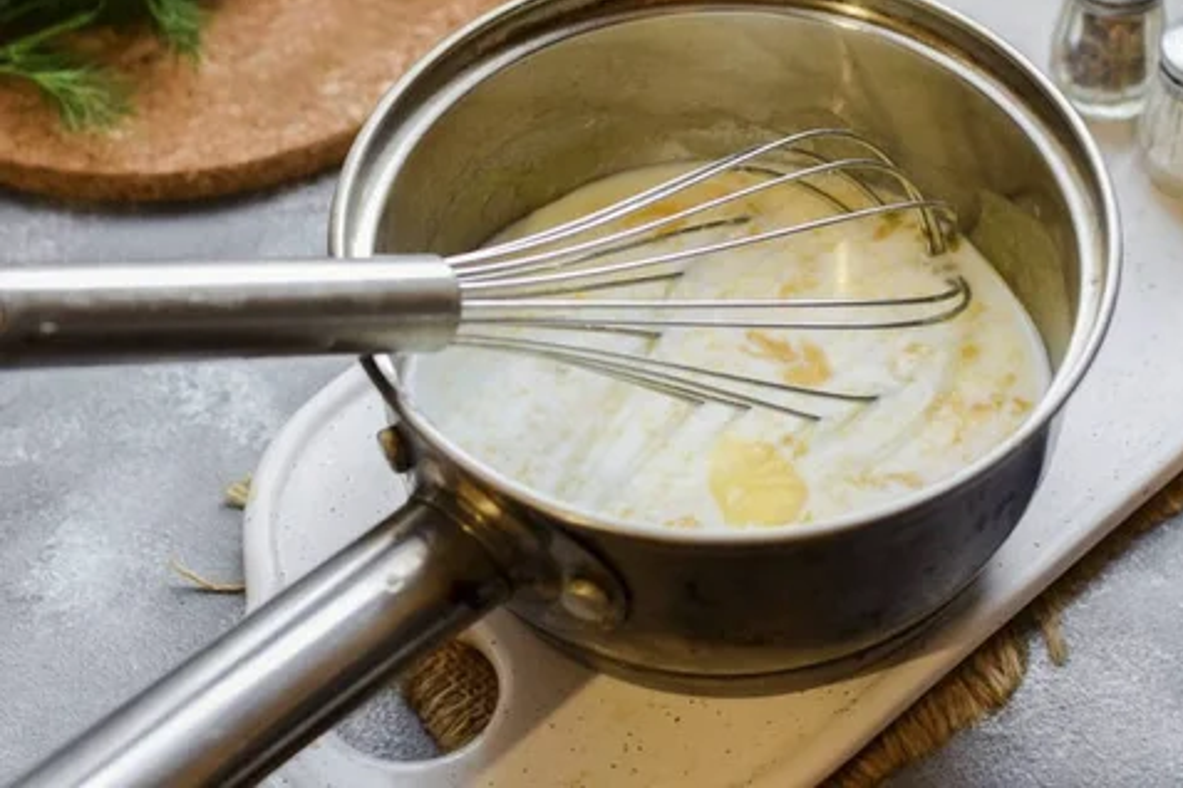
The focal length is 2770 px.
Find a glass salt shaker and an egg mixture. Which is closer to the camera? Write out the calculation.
Glass salt shaker: at (1109, 26), depth ≈ 66.8 cm
Egg mixture: at (757, 444), depth ≈ 58.4 cm
Comparison: 58.4 < 66.8
Answer: egg mixture
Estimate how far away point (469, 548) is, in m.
0.524
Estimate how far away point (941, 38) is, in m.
0.604
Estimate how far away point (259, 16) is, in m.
0.716
